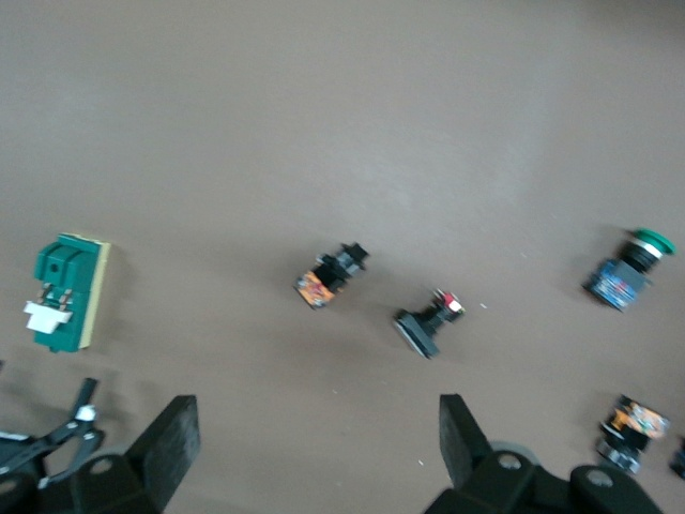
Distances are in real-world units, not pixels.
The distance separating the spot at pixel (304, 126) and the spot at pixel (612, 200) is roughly 0.323 m.
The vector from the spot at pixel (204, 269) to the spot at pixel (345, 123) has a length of 0.215 m.
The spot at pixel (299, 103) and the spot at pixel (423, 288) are 0.232 m apart.
